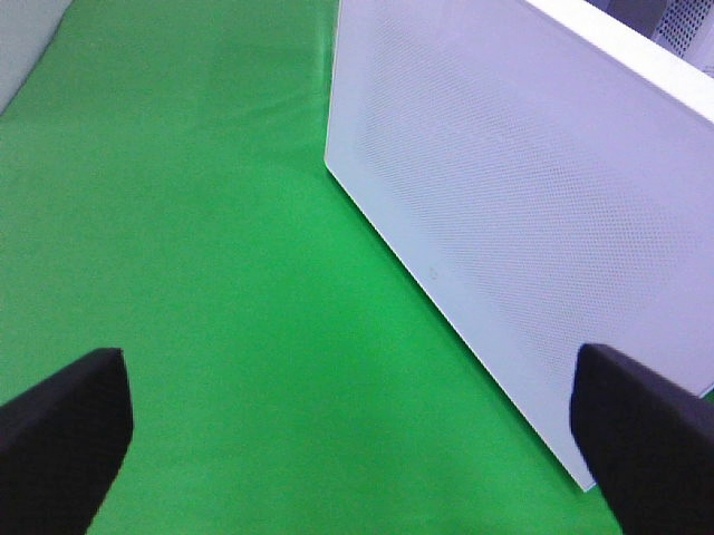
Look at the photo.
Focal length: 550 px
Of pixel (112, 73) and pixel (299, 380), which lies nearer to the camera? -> Pixel (299, 380).
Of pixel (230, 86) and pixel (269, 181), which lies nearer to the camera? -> Pixel (269, 181).
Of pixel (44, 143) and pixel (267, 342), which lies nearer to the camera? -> Pixel (267, 342).
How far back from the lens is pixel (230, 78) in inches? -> 26.3 inches.
